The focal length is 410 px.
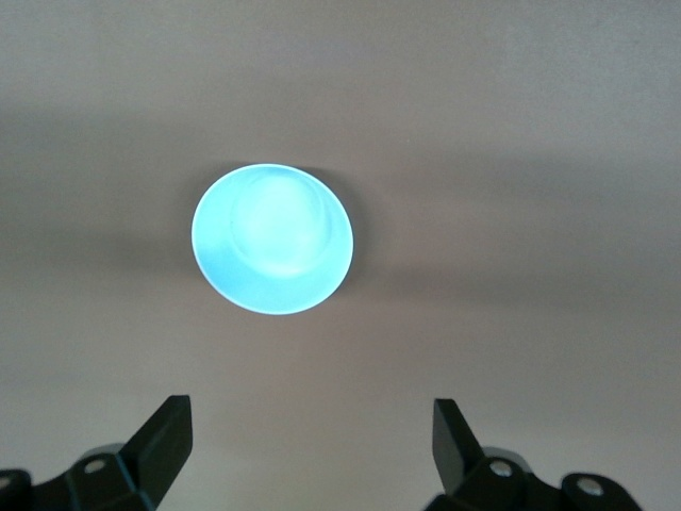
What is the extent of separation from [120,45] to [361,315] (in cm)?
28.4

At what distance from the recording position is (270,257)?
351 mm

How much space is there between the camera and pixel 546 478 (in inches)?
18.11

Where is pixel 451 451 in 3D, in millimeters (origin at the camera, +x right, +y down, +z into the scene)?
(32, 58, 121)

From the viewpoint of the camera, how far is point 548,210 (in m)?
0.340

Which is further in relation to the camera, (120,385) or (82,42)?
(120,385)

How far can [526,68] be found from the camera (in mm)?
298

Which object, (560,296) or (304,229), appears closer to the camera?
(304,229)

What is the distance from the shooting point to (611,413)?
424 millimetres

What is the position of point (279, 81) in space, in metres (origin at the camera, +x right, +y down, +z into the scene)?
(-0.047, -0.129, 0.301)

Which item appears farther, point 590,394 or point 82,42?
point 590,394

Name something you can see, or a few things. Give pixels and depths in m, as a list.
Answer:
- blue bowl (272, 237): 0.344 m

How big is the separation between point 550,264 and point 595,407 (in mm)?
179

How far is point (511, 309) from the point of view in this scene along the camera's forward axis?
0.376m

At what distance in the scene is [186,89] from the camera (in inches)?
11.94

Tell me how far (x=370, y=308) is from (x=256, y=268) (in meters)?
0.108

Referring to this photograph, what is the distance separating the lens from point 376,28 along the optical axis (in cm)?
28.8

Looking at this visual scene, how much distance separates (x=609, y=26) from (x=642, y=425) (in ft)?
1.282
